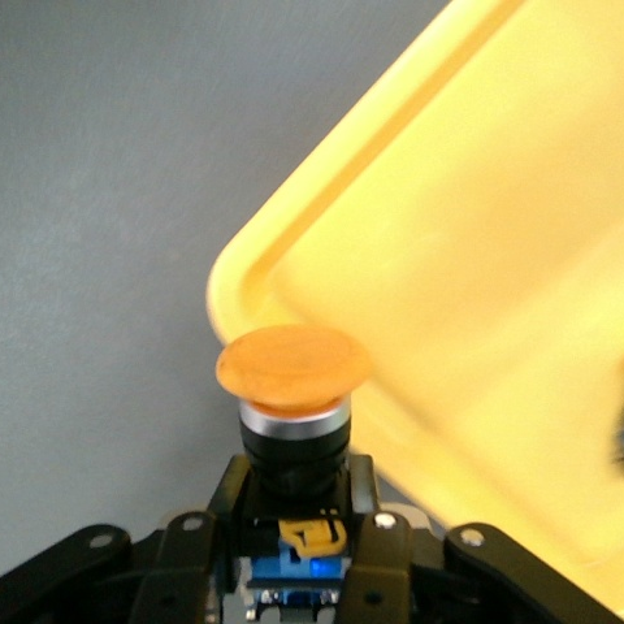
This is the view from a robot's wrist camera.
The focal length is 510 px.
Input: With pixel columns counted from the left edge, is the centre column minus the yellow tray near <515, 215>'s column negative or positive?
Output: negative
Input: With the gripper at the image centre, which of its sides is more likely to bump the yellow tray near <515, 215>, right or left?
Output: right
